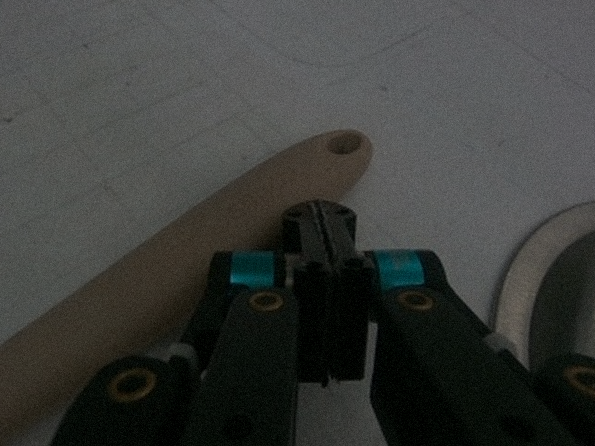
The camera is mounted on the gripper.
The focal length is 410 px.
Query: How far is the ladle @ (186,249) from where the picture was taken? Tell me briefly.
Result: Approximately 8.5 centimeters.
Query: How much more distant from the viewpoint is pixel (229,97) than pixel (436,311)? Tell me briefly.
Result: 7.4 centimeters farther.
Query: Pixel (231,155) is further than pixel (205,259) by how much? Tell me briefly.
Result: Looks like 4.0 centimeters.
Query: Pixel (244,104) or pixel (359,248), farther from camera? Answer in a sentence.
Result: Pixel (244,104) is farther.
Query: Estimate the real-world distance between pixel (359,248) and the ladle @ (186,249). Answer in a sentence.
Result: My estimate is 5.1 centimeters.
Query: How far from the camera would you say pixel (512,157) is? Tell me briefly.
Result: About 14.6 centimeters.
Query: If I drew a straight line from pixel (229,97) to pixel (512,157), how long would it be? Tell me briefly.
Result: About 10.1 centimeters apart.
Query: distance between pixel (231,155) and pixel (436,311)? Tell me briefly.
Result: Best guess: 8.2 centimeters.
